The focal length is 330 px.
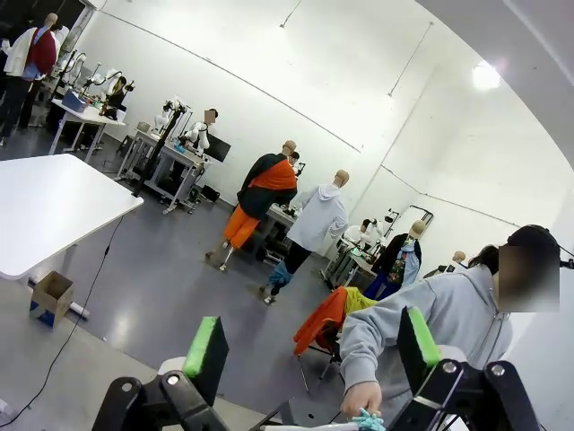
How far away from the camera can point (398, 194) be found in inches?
236.81

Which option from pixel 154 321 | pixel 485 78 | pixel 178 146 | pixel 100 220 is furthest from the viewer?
pixel 178 146

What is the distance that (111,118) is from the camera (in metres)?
3.45

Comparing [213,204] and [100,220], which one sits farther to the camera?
[213,204]

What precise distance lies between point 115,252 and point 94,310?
2.879ft

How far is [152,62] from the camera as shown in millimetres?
5476

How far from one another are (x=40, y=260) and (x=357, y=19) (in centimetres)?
612.4

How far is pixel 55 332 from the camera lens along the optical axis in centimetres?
144.3

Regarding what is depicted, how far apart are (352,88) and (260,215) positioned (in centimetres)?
341.6

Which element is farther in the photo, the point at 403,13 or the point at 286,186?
the point at 403,13

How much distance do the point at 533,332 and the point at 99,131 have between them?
4893 mm

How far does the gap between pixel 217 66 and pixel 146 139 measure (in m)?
2.50

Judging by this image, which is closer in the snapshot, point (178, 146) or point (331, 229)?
point (331, 229)

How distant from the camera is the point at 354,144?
5.82 metres

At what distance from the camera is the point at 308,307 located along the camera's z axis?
13.113 feet

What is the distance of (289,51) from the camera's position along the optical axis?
535.7 centimetres

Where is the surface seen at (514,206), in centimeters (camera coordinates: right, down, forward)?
(310.1, -18.4, 369.0)

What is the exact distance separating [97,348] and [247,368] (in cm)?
113.5

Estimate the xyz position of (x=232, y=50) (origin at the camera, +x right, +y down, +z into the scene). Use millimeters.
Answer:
(-1004, -3125, 5395)

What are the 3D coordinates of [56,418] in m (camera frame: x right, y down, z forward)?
(-1.046, 0.897, 0.996)

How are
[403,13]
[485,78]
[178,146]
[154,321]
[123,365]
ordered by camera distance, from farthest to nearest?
[403,13] > [178,146] > [485,78] > [154,321] > [123,365]

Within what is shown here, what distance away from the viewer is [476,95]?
542.0cm

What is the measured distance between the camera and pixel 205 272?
3.36m
